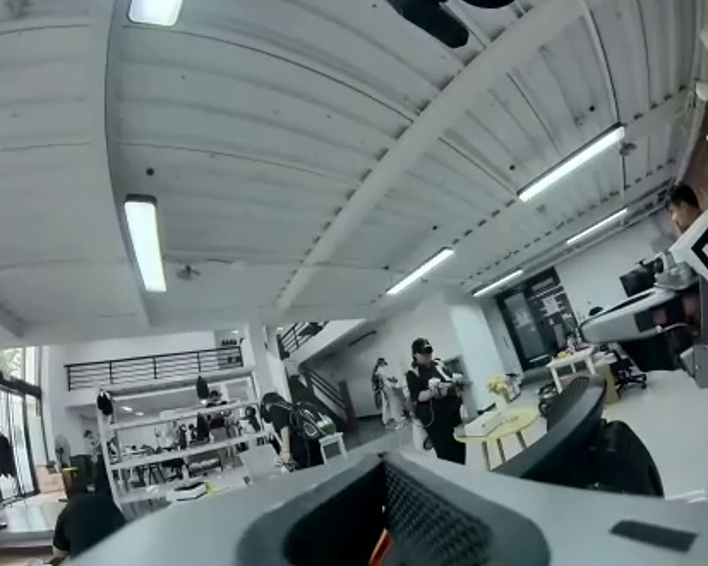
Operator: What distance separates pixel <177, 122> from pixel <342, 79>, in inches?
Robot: 40.0in.
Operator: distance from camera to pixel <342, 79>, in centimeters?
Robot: 141.0cm.
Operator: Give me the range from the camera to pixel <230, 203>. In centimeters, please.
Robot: 209.5cm.
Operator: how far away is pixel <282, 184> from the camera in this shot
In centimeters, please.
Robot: 208.4cm.
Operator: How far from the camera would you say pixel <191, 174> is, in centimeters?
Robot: 170.0cm.
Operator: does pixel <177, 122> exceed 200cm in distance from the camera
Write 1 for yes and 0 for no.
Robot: 0
